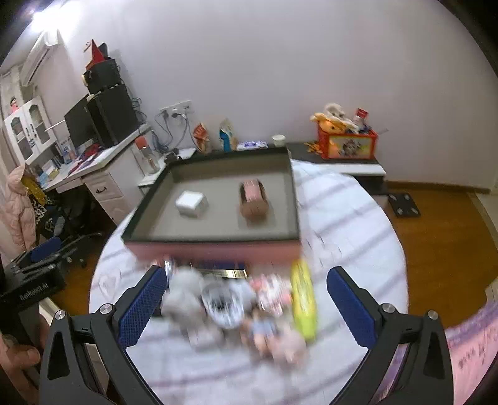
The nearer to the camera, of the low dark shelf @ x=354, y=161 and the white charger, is the white charger.
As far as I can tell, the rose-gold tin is 29.3 centimeters from the camera.
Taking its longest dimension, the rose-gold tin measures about 7.2 centimeters.
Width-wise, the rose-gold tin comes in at 4.2 centimeters.
